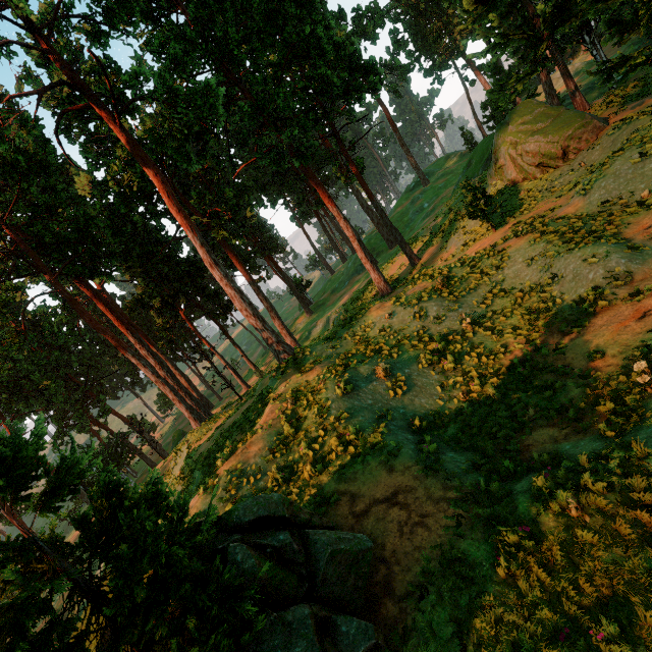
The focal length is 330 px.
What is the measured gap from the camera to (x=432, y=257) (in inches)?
981

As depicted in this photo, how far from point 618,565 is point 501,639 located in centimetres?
201

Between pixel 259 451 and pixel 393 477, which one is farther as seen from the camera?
pixel 259 451

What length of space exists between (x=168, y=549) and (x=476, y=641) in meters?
4.97

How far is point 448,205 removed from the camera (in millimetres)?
32906

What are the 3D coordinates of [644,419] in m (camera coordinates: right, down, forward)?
(6.52, 1.91, 6.68)

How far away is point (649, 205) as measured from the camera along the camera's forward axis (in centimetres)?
1211

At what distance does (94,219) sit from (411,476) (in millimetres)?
26943

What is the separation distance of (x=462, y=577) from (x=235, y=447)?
30.0 feet

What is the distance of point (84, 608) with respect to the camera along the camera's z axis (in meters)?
3.55

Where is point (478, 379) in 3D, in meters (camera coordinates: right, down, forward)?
(5.18, 1.82, 11.09)

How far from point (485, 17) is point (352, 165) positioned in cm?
1131

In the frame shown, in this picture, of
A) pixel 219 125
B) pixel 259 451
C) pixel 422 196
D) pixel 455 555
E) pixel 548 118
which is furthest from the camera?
pixel 422 196

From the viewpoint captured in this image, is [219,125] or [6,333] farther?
[6,333]

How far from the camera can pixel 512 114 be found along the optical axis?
20.7 meters

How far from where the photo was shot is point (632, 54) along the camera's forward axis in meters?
13.8

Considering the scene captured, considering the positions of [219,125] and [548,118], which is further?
[548,118]

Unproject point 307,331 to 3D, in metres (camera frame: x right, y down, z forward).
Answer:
(-2.42, 0.72, 41.91)

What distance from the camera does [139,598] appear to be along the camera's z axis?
326cm

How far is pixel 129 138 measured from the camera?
1436 centimetres

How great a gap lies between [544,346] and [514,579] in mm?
7688

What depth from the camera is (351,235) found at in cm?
2330

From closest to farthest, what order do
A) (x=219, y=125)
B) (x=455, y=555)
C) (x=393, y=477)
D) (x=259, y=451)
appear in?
(x=455, y=555)
(x=393, y=477)
(x=259, y=451)
(x=219, y=125)
